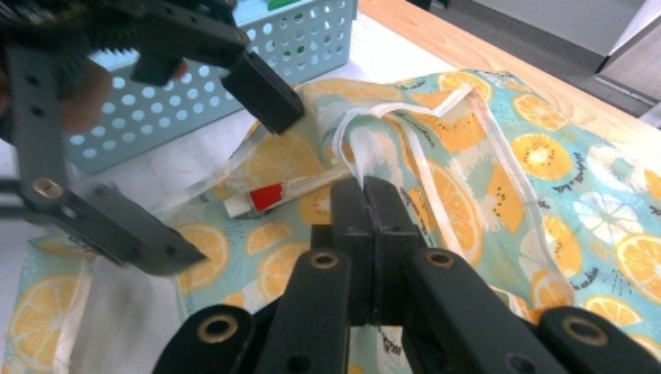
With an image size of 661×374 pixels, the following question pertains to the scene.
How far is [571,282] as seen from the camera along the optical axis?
0.687 ft

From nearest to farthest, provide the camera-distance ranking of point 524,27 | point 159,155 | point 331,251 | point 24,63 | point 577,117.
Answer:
1. point 331,251
2. point 24,63
3. point 159,155
4. point 577,117
5. point 524,27

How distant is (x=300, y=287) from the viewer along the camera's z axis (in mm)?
62

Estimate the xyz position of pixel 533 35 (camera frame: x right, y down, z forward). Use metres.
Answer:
(0.870, -0.647, 1.435)

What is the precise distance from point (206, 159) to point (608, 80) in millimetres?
1608

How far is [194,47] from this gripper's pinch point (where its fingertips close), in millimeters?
100

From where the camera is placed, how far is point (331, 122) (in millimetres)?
148

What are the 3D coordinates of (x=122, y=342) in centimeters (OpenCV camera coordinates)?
(-12.2, 9.1, 19.7)

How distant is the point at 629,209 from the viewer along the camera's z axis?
239mm

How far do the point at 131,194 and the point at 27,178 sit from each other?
0.19 metres

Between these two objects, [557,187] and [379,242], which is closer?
[379,242]

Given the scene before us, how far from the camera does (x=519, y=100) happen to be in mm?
310

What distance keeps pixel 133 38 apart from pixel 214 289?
0.481 ft

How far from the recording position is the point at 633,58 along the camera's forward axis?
136.4cm

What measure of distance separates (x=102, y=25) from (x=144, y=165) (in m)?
0.17

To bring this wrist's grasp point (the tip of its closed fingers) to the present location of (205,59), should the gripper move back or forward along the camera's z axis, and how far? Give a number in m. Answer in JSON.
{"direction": "forward", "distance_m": 0.039}

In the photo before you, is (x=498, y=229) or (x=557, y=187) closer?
(x=498, y=229)

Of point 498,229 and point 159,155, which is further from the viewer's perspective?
point 159,155

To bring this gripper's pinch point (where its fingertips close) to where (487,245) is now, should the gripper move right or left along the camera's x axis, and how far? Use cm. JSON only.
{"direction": "right", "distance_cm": 8.8}

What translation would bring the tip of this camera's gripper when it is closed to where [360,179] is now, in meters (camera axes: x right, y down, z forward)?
(0.002, -0.009, 0.008)

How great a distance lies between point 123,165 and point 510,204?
29.3cm

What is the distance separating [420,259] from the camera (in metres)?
0.07

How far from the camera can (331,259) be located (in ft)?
0.24

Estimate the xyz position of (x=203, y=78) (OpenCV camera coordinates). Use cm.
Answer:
(-10.0, -8.5, 26.7)

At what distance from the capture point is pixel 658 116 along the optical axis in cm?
114.8

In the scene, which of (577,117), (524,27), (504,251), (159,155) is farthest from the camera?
(524,27)

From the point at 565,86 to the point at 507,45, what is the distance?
4.388 ft
